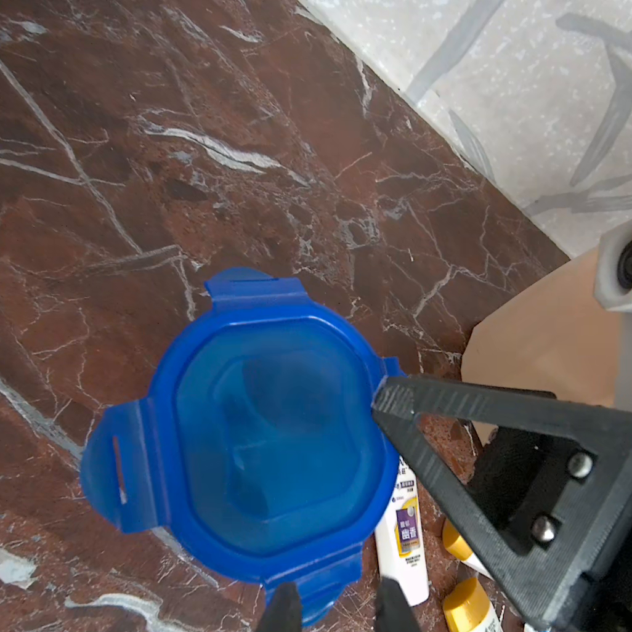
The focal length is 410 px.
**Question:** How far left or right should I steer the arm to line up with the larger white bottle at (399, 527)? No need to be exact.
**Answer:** 4 centimetres right or so.

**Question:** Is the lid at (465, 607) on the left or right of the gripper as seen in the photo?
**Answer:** Right!

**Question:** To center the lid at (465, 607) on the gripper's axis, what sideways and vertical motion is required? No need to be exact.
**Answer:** Move 10 centimetres right and 20 centimetres down.

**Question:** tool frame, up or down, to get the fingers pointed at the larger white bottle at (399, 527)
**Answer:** Move down.

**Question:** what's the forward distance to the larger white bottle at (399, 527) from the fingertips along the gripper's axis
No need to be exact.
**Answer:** Approx. 15 centimetres.

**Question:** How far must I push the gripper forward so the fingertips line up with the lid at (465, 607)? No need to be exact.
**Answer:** Close to 14 centimetres.

